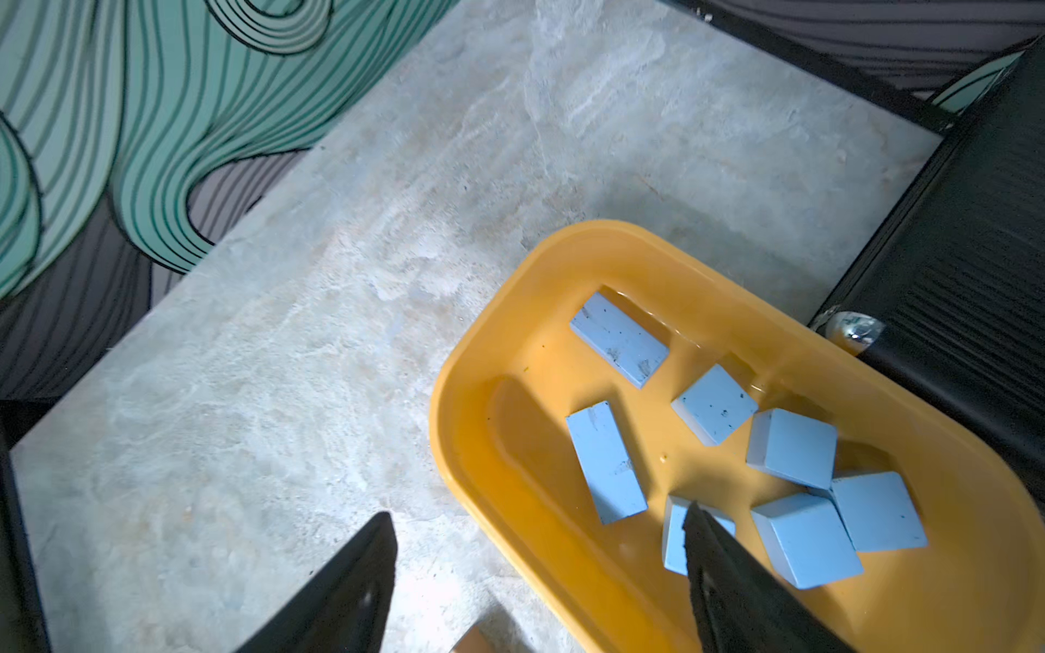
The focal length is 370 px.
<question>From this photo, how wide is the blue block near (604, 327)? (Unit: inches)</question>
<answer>1.2 in</answer>
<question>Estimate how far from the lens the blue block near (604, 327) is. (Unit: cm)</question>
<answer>23.7 cm</answer>
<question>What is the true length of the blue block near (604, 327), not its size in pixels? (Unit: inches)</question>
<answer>2.3 in</answer>
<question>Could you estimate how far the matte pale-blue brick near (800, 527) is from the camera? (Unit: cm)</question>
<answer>17.6 cm</answer>
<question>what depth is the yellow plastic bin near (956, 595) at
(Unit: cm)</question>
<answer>14.6 cm</answer>
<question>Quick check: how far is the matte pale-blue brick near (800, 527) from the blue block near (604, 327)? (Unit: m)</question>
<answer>0.135 m</answer>
